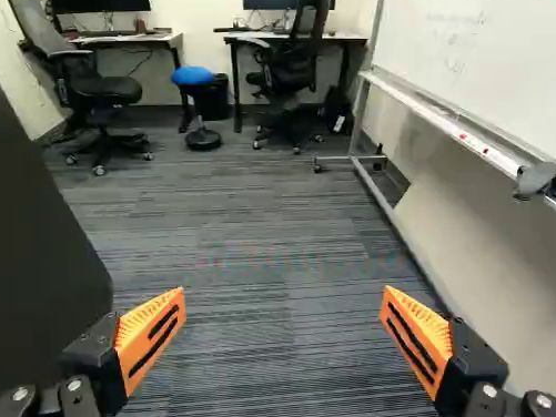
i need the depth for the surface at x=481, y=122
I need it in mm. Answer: roughly 866 millimetres
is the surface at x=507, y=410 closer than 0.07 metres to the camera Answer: no
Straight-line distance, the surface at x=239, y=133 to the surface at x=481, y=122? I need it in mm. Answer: roughly 2144 millimetres
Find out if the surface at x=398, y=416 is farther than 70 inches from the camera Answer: no
